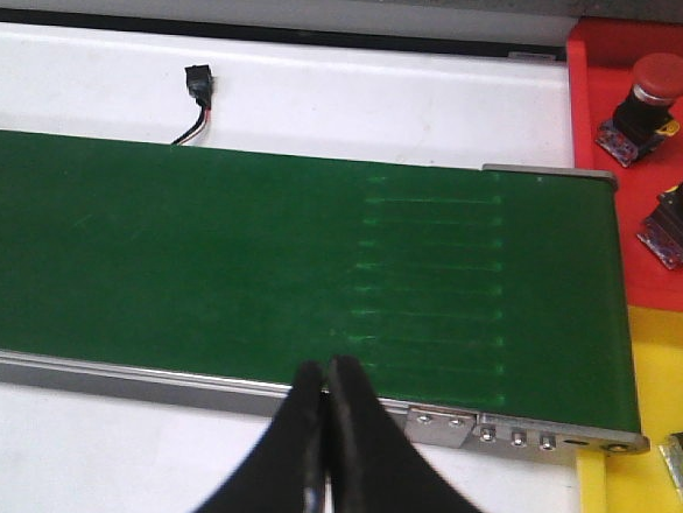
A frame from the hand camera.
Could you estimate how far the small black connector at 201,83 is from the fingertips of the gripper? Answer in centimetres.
Measured from the fingertips, the small black connector at 201,83 is 41.2 cm away.
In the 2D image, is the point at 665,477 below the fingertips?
Yes.
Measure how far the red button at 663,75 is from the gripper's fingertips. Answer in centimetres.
From the end effector fingertips to the red button at 663,75 it is 35.7 cm.
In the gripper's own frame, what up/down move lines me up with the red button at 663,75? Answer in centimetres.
The up/down offset of the red button at 663,75 from the tool axis, in the tool frame, is 4.5 cm up.
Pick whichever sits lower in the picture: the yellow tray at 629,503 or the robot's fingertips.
In the picture, the yellow tray at 629,503 appears lower than the robot's fingertips.
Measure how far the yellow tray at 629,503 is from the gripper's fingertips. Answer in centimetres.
The straight-line distance between the gripper tips and the yellow tray at 629,503 is 28.1 cm.
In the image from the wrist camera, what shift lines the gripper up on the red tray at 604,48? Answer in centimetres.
Getting the TCP in line with the red tray at 604,48 takes 21.4 cm to the right and 5.8 cm up.
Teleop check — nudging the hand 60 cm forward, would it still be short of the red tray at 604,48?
no
